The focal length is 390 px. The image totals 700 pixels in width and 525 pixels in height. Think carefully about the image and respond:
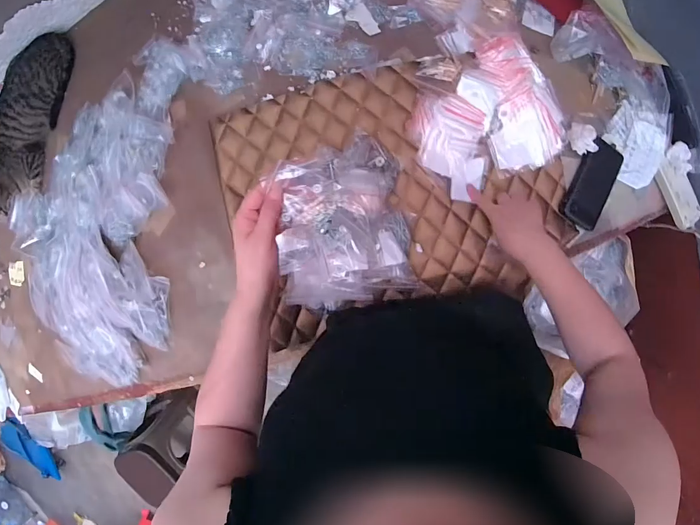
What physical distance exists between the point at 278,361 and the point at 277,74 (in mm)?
527

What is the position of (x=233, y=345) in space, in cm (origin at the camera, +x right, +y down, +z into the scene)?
(-13.1, 9.4, 41.4)

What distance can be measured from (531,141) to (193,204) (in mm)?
604

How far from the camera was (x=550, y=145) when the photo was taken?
55.4cm

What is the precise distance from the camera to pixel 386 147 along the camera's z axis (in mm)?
590

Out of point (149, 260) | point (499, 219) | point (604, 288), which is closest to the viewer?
point (499, 219)

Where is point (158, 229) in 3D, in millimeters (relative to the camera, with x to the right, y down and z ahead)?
(-377, -59, 687)

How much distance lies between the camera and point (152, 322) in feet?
2.21

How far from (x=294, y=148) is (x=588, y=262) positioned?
718 mm

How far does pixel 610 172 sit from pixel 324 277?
51.9cm

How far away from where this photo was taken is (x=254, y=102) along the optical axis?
1.962ft

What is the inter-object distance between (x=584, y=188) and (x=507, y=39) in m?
0.29

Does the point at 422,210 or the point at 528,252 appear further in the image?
the point at 422,210

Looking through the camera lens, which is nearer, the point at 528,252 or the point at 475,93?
the point at 528,252

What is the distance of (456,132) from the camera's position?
1.879 ft

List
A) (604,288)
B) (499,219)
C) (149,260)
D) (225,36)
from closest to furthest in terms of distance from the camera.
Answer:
1. (499,219)
2. (225,36)
3. (149,260)
4. (604,288)

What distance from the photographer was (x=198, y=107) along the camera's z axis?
0.61m

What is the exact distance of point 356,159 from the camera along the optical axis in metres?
0.56

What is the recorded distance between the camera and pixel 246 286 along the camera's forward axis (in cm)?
40.9

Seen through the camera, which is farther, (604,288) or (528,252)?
(604,288)

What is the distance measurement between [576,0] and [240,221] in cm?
67.3

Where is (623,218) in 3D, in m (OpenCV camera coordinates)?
(0.505, -0.073, 0.578)

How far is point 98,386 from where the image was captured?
0.77 meters
